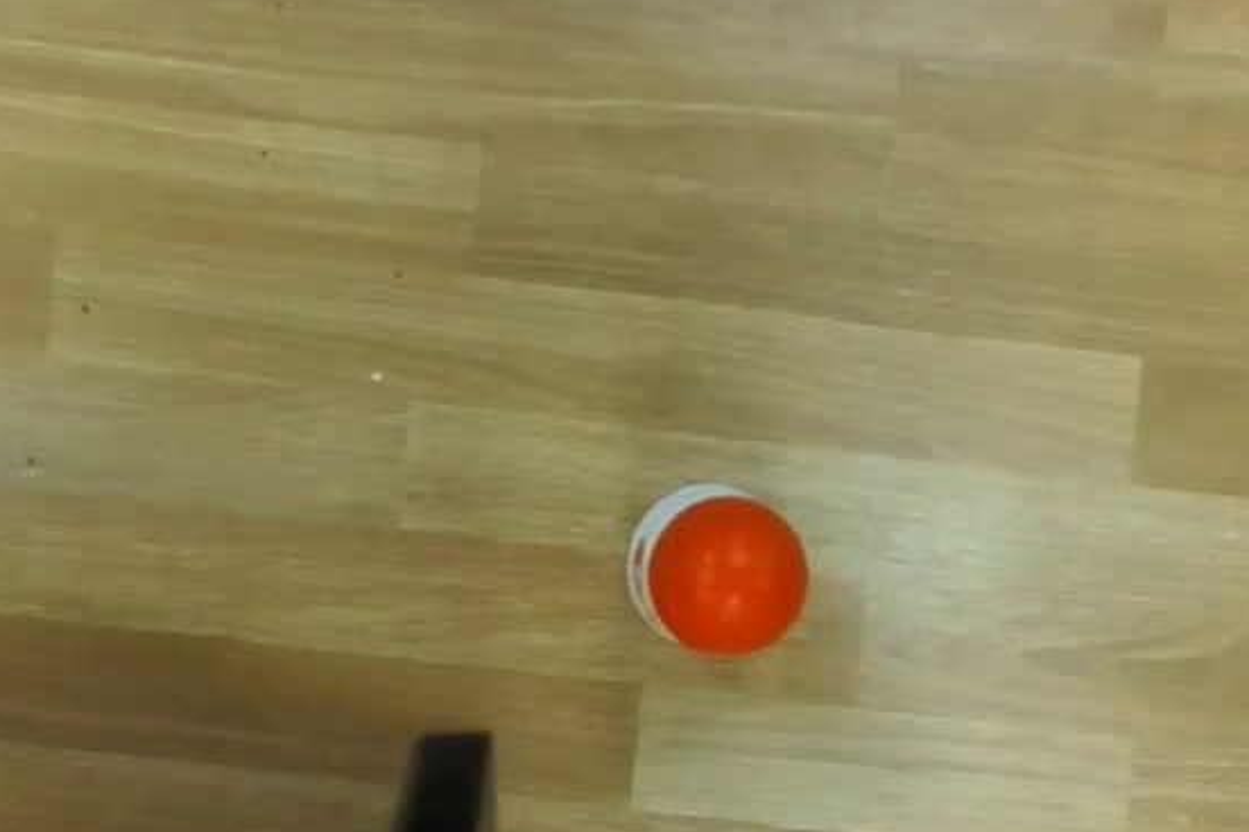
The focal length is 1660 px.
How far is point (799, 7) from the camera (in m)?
0.34
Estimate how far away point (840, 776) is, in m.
0.36
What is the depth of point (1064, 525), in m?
0.35
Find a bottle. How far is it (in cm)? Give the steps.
Position in the image: (725, 573)
Edge pixels: (691, 653), (744, 494)
Size in pixels = sqrt((744 - 691)**2 + (653 - 494)**2) = 168 px
Actual size ~ 3.0 cm
Distance = focal length * actual size / size in pixels = 1660 * 3.0 / 168 = 29.6 cm
